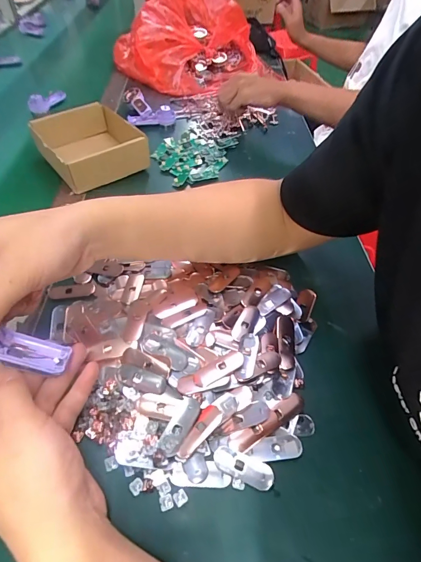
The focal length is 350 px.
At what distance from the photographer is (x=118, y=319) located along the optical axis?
36.9cm

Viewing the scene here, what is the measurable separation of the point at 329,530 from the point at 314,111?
0.649 metres

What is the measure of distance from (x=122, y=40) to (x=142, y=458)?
0.976 metres

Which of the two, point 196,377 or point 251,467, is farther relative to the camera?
point 196,377

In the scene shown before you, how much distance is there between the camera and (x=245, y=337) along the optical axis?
13.86 inches

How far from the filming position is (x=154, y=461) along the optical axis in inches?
11.15

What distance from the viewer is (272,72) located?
88.5cm

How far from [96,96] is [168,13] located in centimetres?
57.7

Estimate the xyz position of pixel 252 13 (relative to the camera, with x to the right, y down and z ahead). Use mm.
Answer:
(134, -864, 1119)

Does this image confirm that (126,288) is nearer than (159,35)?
Yes

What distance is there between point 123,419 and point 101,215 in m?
0.179

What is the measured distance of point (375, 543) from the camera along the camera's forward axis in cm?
25.9

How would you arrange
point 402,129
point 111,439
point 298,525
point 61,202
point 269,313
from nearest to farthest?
point 402,129
point 298,525
point 111,439
point 269,313
point 61,202

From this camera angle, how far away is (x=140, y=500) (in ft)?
0.884

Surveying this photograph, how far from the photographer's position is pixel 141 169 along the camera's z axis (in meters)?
0.560

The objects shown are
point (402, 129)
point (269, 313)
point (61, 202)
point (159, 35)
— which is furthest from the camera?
point (159, 35)

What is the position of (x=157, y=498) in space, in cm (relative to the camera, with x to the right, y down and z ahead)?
(-4.2, 17.0, 27.1)

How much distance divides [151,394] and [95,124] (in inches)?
19.73

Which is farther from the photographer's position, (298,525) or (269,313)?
(269,313)

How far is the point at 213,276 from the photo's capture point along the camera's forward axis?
1.360ft

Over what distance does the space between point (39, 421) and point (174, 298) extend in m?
0.186

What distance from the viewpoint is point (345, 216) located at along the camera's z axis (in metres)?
0.343

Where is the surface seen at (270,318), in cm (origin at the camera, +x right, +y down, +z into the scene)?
(6.6, 4.2, 38.1)
